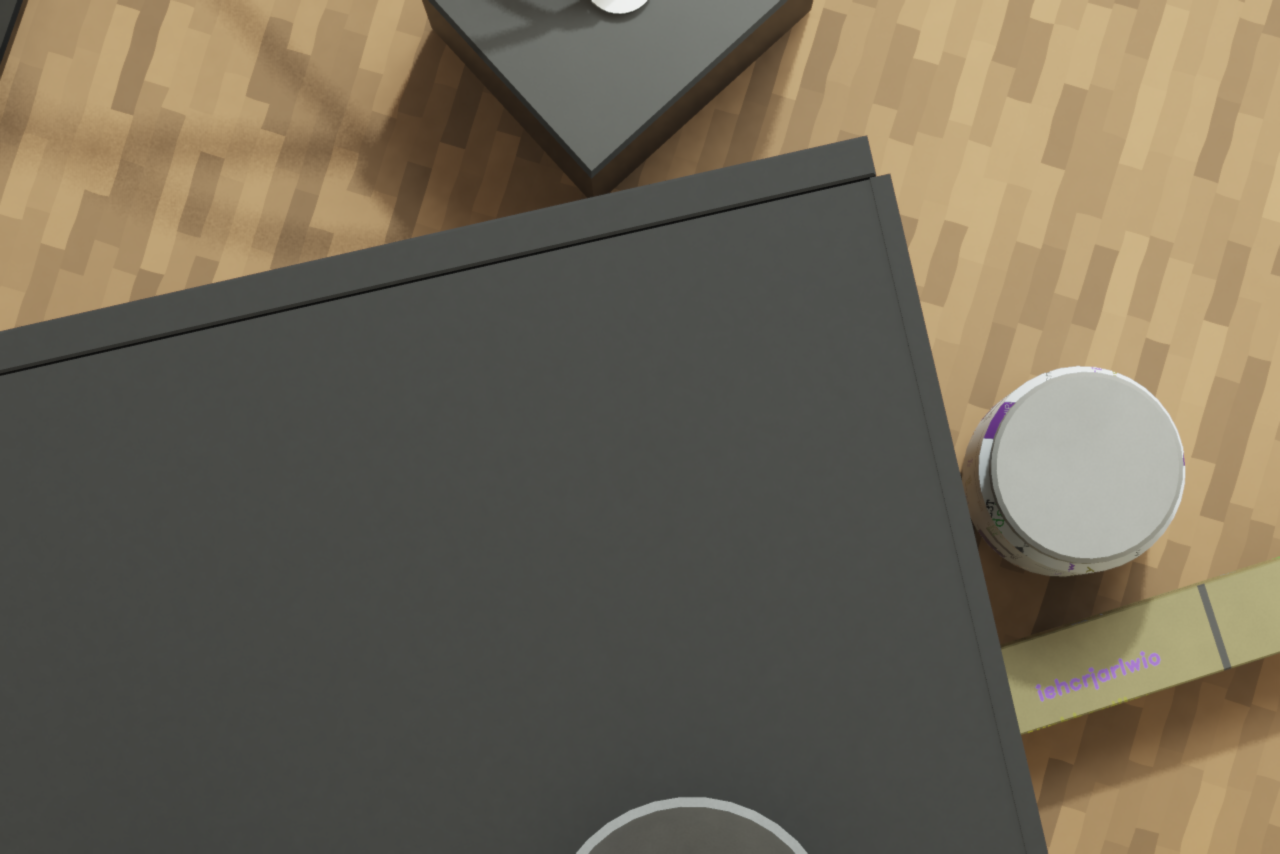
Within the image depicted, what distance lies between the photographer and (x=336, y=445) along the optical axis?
4.032ft

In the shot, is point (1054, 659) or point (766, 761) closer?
point (766, 761)

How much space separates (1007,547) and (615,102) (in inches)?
9.60

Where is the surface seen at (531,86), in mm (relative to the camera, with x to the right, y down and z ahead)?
(-44, -138, 1483)

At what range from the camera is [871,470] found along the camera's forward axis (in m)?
1.228

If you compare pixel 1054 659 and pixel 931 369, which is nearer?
pixel 931 369

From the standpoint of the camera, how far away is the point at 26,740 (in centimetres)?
122.3

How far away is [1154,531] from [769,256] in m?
0.299

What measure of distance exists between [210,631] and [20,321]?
388 millimetres

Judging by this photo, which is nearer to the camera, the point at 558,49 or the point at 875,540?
the point at 875,540

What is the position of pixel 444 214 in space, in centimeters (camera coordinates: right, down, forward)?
(-8.4, -9.2, 157.7)

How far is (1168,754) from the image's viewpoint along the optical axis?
1.563 meters

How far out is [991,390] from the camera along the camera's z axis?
157.2 centimetres

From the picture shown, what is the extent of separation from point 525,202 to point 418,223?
0.047 meters

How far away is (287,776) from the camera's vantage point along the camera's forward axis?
1.222 metres

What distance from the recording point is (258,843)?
1221mm

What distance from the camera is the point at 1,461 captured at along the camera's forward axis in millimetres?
1229

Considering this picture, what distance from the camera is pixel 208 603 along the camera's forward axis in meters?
1.226

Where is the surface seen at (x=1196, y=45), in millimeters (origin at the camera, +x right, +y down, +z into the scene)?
(241, -165, 1581)

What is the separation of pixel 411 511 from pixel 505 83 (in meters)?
0.308

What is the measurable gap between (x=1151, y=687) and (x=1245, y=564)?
8.3cm
